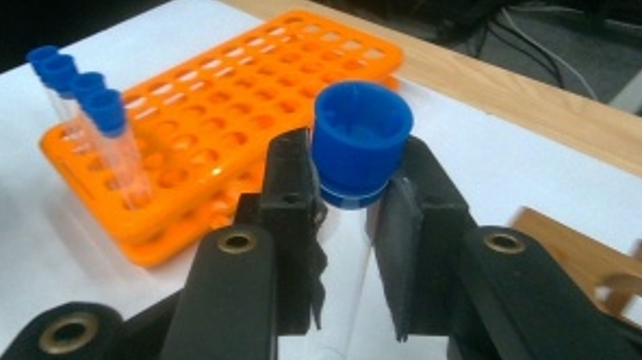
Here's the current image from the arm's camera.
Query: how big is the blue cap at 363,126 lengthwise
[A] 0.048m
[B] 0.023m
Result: B
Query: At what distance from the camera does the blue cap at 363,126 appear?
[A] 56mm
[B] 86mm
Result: B
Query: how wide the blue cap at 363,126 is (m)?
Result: 0.015m
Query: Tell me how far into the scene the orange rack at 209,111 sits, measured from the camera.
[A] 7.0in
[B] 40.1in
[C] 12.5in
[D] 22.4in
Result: C
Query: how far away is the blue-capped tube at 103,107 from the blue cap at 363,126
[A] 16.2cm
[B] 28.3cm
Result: A
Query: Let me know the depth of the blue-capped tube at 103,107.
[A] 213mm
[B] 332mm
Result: A
